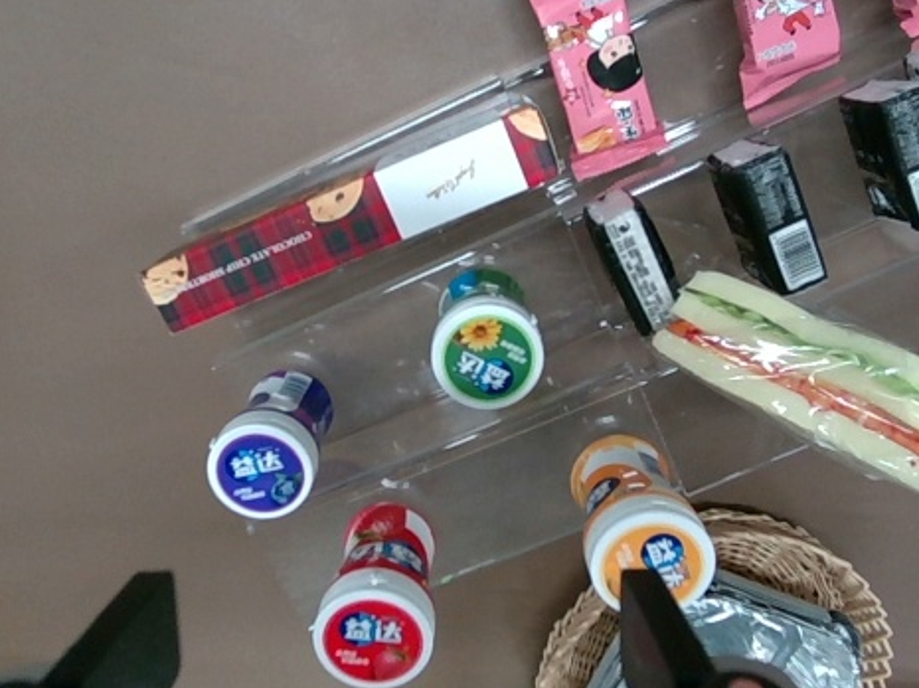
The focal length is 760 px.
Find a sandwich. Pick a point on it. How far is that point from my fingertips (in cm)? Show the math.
Where the fingertips would meet: pixel (405, 577), depth ≈ 15.5 cm
Sandwich: pixel (846, 388), depth ≈ 32.0 cm
Forward = object depth - fingertip depth = 32.0 - 15.5 = 16.5 cm
Right of the fingertips ≈ 17.6 cm
Down from the fingertips ≈ -2.2 cm
Total distance = sqrt(forward^2 + right^2 + down^2) = sqrt(16.5^2 + 17.6^2 + (-2.2)^2) = 24.2 cm
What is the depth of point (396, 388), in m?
0.506
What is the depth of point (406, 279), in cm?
49.4
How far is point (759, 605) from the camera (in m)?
0.513
